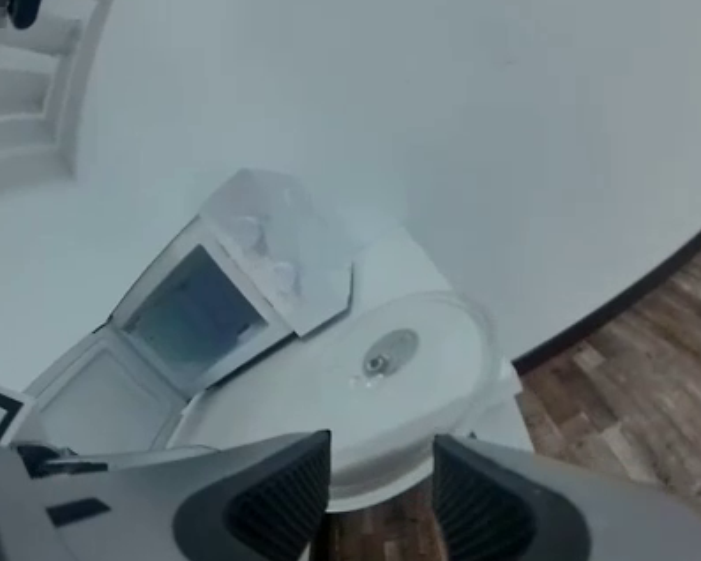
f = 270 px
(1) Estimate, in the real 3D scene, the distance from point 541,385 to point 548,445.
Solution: 26.1 cm
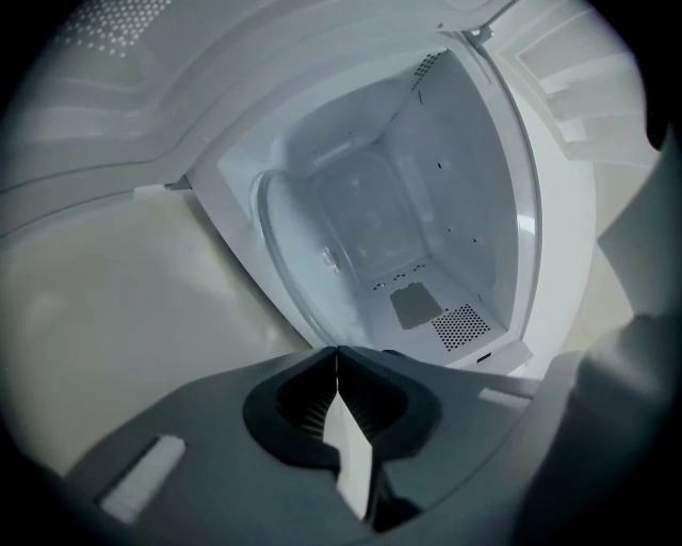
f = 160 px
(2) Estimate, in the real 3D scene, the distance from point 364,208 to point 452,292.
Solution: 24.2 cm
